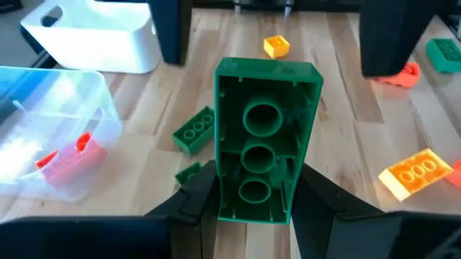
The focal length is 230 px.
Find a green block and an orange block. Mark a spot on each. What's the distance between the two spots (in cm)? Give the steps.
Green block: at (268, 89), depth: about 8.0 cm
Orange block: at (405, 177), depth: about 24.5 cm
Offset in the image plane: about 18.3 cm
Depth offset = 24.5 - 8.0 = 16.5 cm
Total distance = sqrt(offset in the image plane^2 + depth offset^2) = sqrt(18.3^2 + 16.5^2) = 24.6 cm
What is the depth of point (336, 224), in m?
0.060
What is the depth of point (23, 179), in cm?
20.1
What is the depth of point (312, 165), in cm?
28.2
